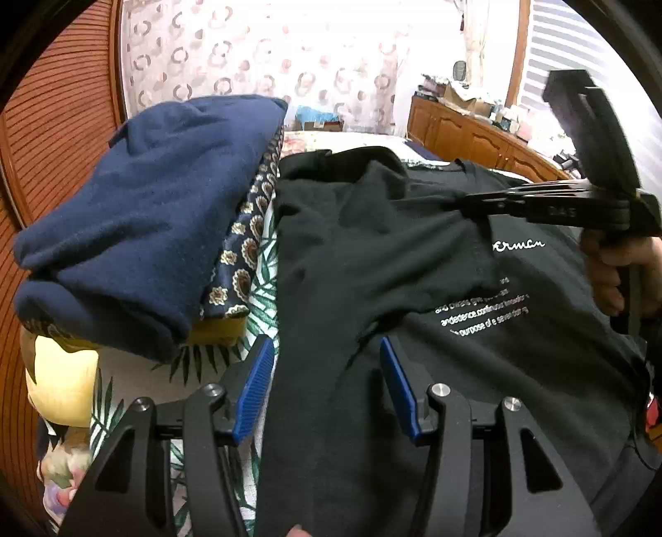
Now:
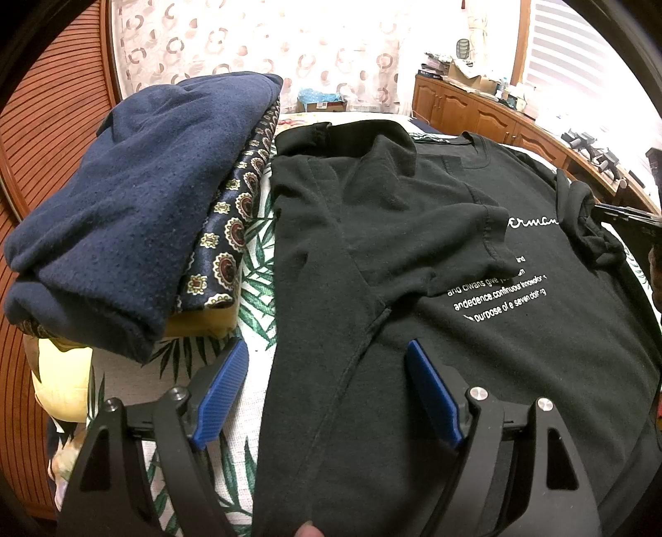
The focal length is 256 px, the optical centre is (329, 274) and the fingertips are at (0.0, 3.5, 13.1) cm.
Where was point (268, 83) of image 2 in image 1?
[276, 109]
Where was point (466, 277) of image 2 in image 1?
[450, 295]
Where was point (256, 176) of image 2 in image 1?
[266, 200]
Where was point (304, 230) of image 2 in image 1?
[303, 249]
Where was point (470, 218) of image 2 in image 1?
[456, 240]
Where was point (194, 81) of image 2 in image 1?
[206, 101]
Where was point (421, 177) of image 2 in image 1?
[412, 200]
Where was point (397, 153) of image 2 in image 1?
[389, 178]
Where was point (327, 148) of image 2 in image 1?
[326, 173]
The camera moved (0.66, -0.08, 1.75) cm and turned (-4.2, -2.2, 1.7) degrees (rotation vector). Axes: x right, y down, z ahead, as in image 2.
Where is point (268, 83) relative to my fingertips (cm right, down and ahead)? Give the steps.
Same point in image 1: (276, 109)
Lens distortion: too large to triangulate
Estimated depth ≈ 19.0 cm
Right of the camera ≈ -5.9 cm
Down from the camera ≈ -18.4 cm
From the fingertips = (right, down, depth) - fingertips = (-5.9, -18.4, 19.0) - (0.0, 3.5, 13.1) = (-5.9, -21.9, 5.9) cm
Between the fingers? no
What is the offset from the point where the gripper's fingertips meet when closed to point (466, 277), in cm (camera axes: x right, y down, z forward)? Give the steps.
Same point in image 1: (450, 295)
Lens distortion: too large to triangulate
Estimated depth ≈ 14.3 cm
Right of the camera ≈ 8.6 cm
Down from the camera ≈ 0.2 cm
From the fingertips = (right, down, depth) - fingertips = (8.6, 0.2, 14.3) - (0.0, 3.5, 13.1) = (8.6, -3.3, 1.2) cm
Between the fingers? no
